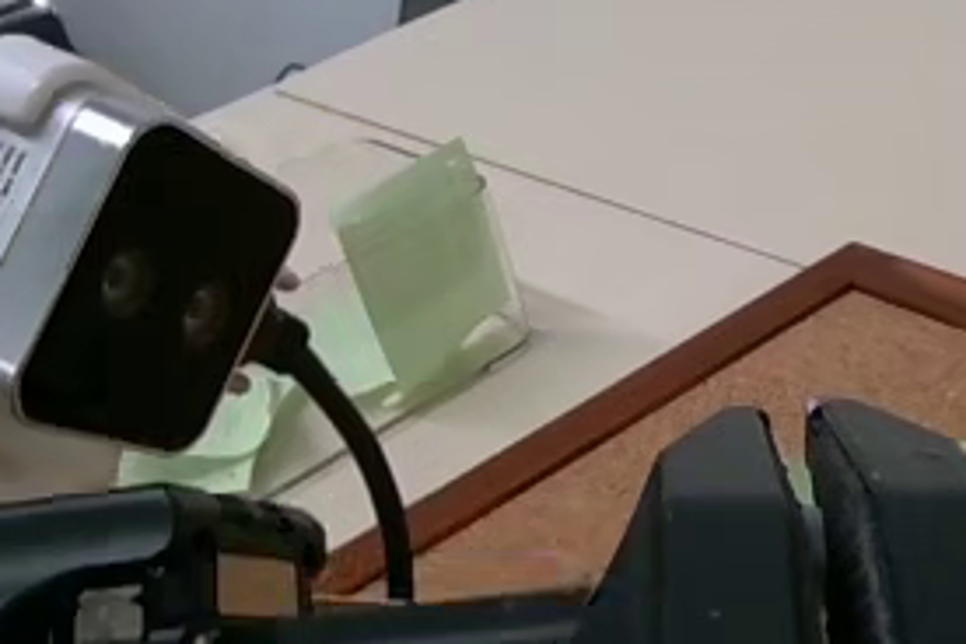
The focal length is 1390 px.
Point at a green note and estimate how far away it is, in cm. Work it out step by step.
Position in the image: (414, 236)
Endpoints: (396, 174), (465, 354)
Size in pixels = sqrt((465 - 396)^2 + (354 - 174)^2) = 193 px
Real size ≈ 5.9 cm
Depth = focal length * real size / size in pixels = 1390 * 5.9 / 193 = 42.5 cm
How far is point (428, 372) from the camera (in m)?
0.418
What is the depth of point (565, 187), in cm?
54.3
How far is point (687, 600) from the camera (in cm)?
7.0
